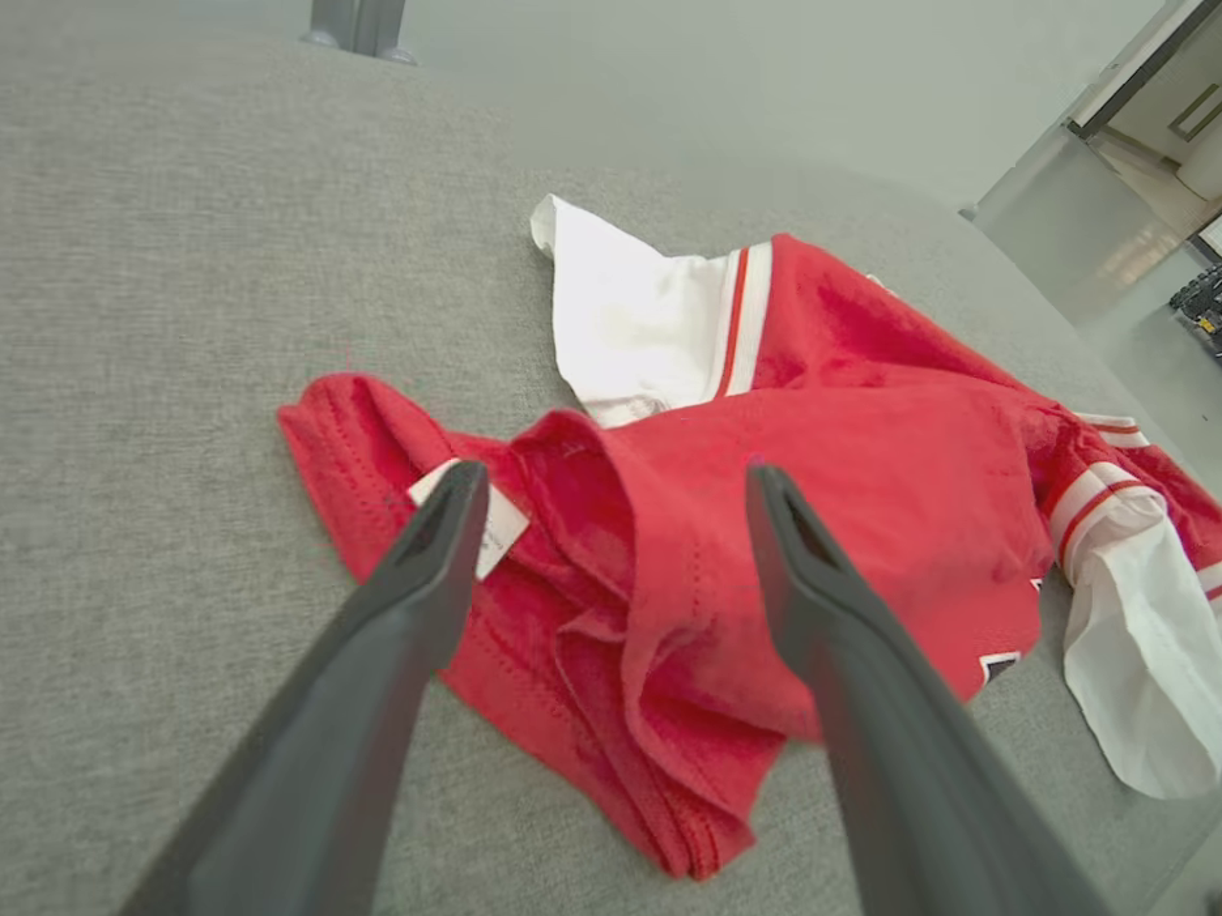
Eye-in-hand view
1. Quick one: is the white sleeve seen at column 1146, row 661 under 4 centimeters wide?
Nope
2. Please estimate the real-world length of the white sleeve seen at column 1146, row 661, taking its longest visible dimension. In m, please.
0.126
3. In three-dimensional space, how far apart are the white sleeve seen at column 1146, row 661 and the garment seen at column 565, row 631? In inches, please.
9.4
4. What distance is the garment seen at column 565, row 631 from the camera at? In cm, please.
15.7
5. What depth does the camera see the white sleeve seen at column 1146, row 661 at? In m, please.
0.239
